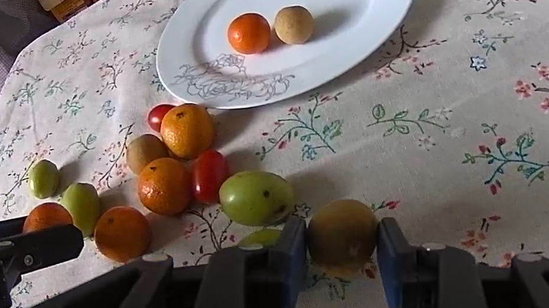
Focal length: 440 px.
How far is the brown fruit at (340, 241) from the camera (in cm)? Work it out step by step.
Physical size ~ 2.6 cm
Endpoints: (337, 275), (346, 199)
Size in pixels = sqrt((346 - 337)**2 + (275 - 199)**2) = 77 px
Depth = focal length * physical size / size in pixels = 440 * 2.6 / 77 = 14.9 cm
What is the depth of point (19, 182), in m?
0.303
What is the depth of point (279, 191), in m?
0.204
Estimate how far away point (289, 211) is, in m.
0.209
